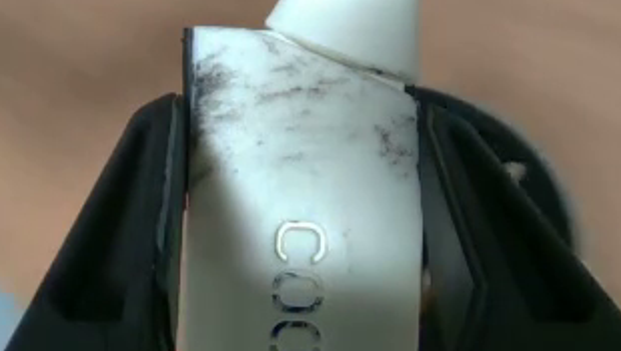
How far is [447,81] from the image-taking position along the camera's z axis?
0.587 metres

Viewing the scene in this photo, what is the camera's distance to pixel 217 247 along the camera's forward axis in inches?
4.71

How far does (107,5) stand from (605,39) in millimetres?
500

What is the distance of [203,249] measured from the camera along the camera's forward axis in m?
0.120

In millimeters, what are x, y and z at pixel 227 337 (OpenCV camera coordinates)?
(-15, 29, 119)

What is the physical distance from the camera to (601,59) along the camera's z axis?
23.46 inches

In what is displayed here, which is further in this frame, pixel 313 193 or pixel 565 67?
pixel 565 67

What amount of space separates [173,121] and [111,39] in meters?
0.579

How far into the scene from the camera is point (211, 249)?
4.72 inches

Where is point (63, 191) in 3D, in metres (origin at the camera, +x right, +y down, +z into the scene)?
(-0.207, 0.014, 0.533)

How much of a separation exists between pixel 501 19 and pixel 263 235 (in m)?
0.577

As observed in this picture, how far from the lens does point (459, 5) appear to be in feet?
2.150

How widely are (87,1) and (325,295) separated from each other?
26.14 inches

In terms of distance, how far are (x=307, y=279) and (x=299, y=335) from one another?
1.0 centimetres

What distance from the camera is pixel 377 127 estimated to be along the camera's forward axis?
12.5cm

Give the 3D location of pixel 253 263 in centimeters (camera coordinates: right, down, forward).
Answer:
(-1.1, 1.6, 11.9)

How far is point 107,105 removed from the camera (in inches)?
23.36

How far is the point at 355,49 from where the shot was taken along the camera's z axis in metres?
0.125

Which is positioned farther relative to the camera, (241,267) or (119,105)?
(119,105)
